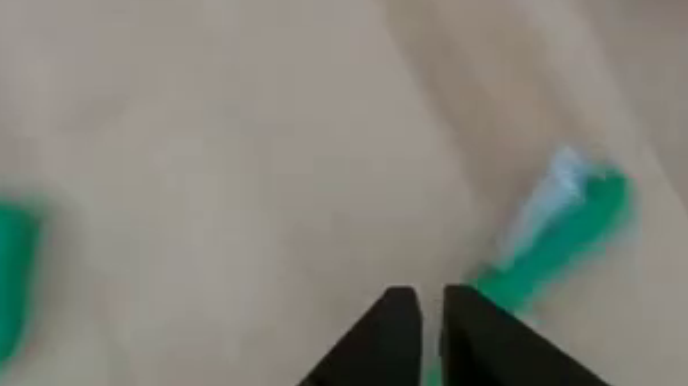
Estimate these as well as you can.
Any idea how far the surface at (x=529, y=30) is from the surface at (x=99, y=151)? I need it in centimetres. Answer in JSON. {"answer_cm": 11.5}
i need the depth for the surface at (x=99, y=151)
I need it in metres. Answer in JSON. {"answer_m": 0.186}
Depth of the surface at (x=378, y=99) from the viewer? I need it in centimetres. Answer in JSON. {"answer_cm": 19.1}
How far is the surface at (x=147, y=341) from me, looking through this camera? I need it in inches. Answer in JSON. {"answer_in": 7.1}
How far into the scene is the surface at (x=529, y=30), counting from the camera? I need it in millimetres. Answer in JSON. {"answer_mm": 195}
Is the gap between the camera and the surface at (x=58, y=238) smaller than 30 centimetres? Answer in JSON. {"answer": true}
